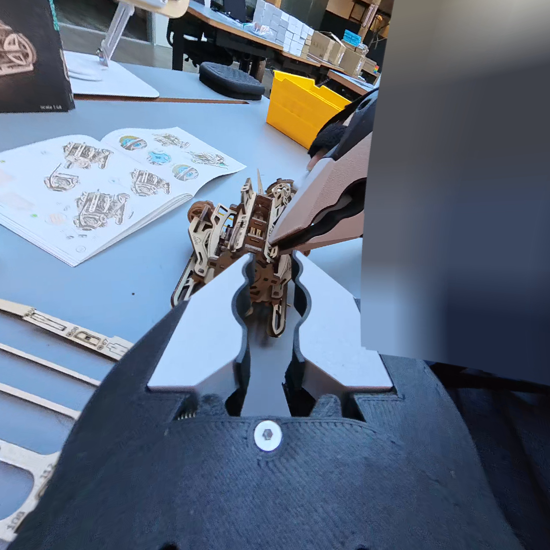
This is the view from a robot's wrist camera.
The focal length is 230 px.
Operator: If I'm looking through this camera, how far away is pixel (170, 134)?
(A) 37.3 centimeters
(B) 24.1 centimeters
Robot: (A) 37.3 centimeters
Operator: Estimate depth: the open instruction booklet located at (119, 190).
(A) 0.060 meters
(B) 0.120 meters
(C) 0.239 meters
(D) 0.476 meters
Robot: (C) 0.239 meters
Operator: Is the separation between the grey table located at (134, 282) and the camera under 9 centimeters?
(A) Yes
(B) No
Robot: (B) No
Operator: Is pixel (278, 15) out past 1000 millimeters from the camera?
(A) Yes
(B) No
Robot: (A) Yes
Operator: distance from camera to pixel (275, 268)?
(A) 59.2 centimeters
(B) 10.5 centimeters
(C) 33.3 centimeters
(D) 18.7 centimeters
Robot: (D) 18.7 centimeters
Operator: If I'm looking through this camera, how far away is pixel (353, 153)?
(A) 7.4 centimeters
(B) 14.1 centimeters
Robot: (B) 14.1 centimeters
